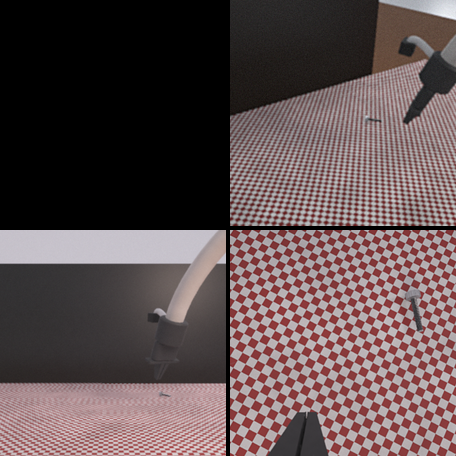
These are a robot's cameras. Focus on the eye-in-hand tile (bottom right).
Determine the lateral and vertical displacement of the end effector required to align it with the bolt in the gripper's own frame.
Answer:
0.099 m to the right / 0.067 m up.
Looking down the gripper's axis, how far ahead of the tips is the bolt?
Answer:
Roughly 0.102 m.
